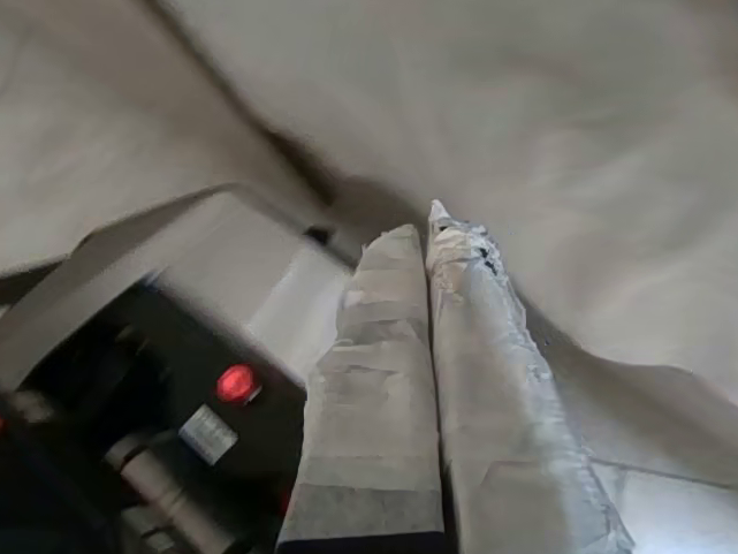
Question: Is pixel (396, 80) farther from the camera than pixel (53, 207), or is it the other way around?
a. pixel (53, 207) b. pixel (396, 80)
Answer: a

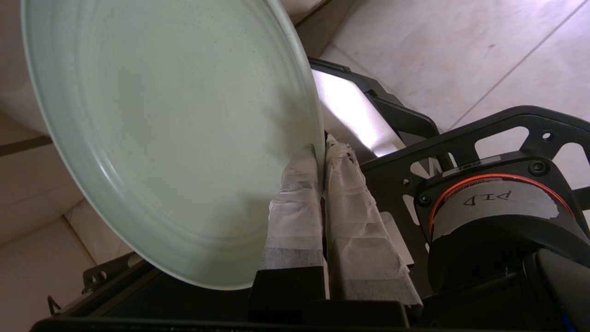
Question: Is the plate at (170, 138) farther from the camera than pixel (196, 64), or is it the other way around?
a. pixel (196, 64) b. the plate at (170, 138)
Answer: b

